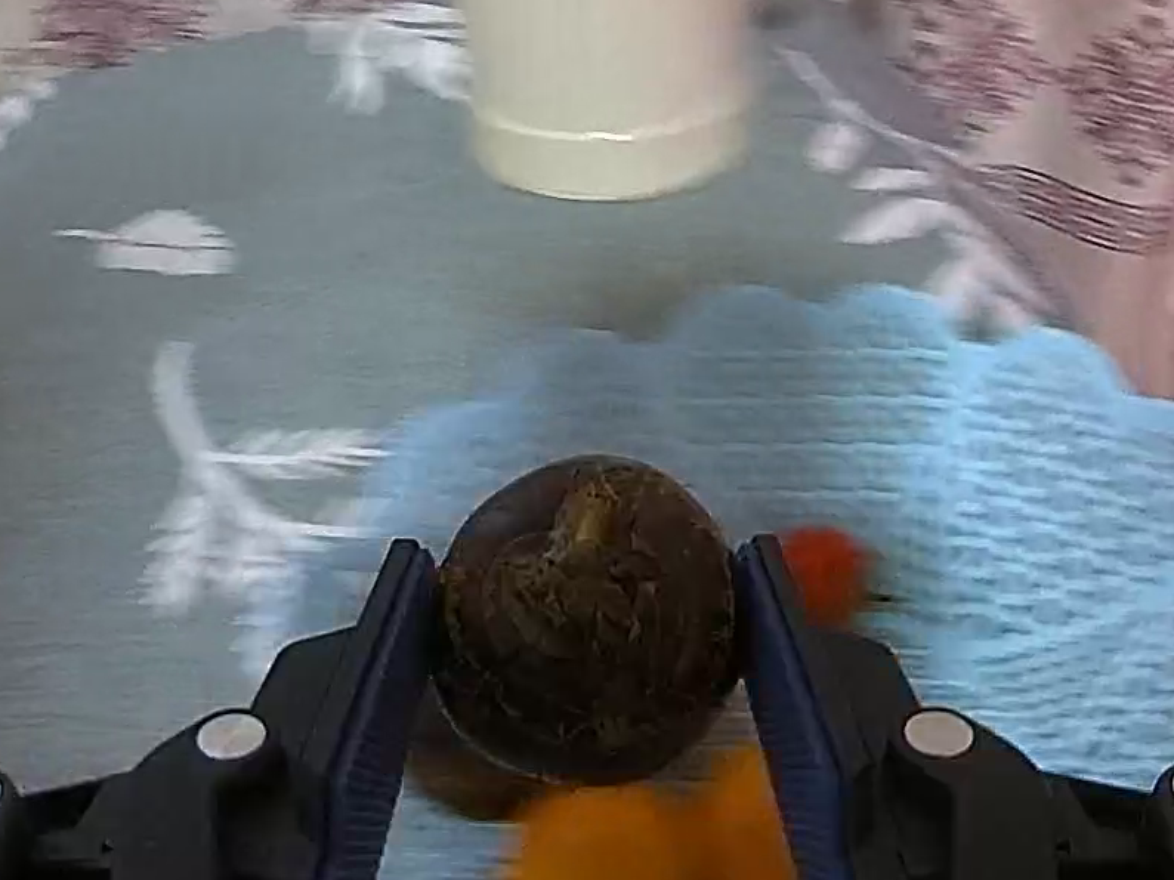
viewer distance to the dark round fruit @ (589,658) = 3.9 inches
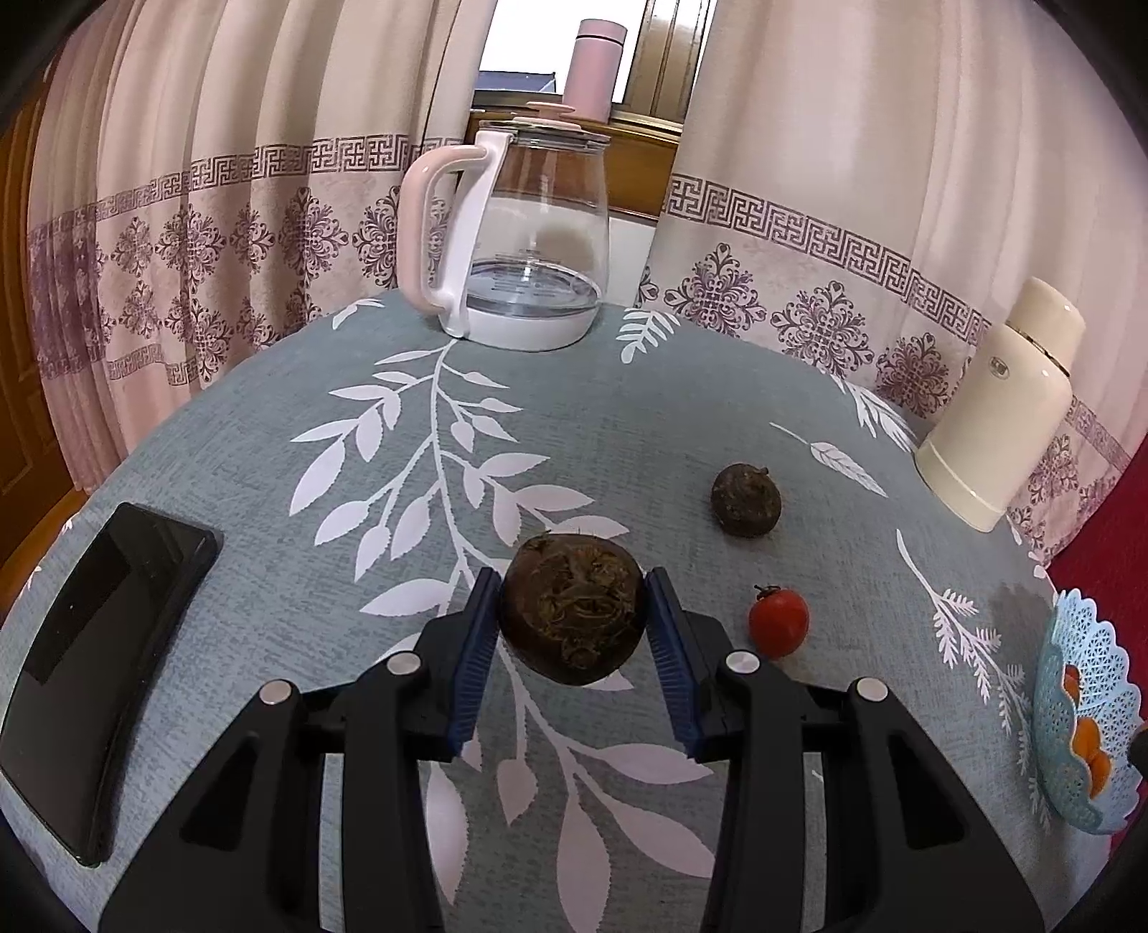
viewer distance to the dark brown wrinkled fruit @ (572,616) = 4.1 inches
